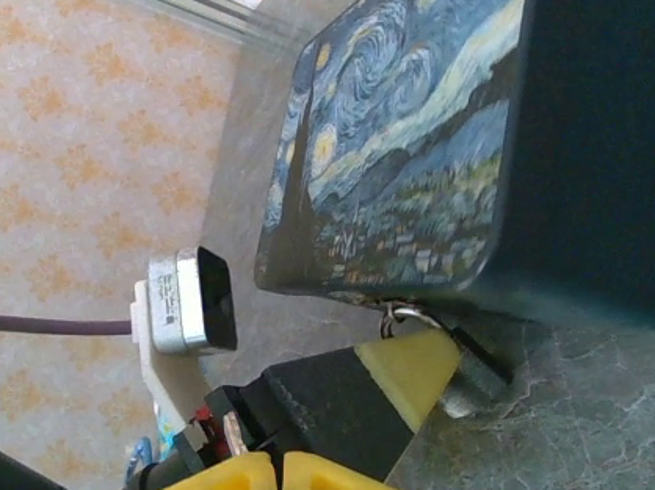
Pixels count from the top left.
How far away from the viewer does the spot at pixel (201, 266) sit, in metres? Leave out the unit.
0.256

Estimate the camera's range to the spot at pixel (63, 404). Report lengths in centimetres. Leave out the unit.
70.8

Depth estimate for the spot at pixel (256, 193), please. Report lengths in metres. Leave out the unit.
0.579

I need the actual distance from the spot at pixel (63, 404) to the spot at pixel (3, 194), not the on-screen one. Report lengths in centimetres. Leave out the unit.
26.1

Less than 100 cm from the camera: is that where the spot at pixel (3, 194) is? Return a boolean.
true

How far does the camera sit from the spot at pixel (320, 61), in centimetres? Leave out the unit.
28.4

